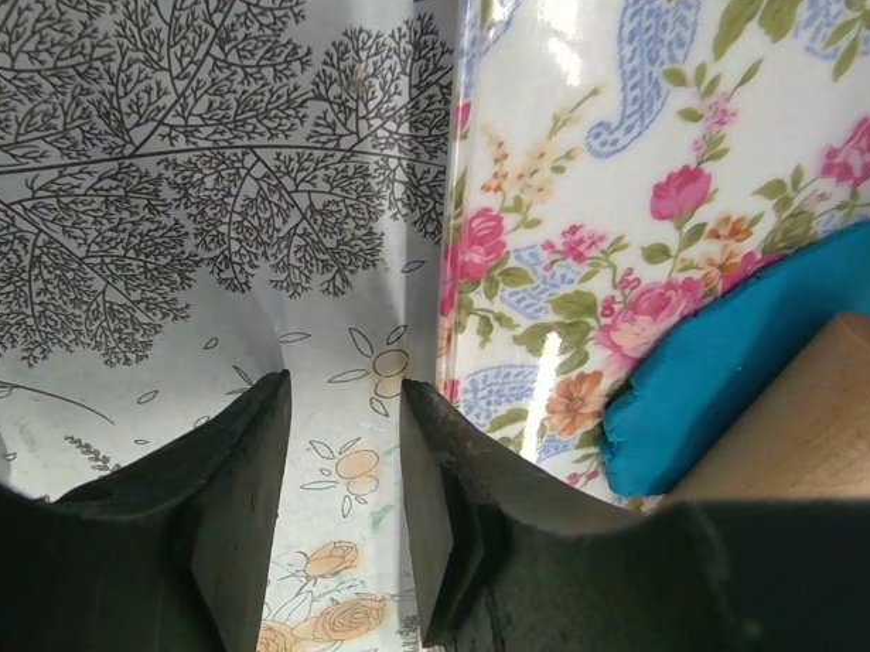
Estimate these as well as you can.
### Are the fingertips left or right of the wooden roller from this viewpoint?
[a] left
[b] right
[a]

### Which way, right or left, must a person slide the blue dough in this image to put it in line with the gripper?
[a] right
[b] left
[b]

### With a forward move of 0.01 m, do the fingertips end up short of where they'd be level with the blue dough?
[a] Yes
[b] No
[a]

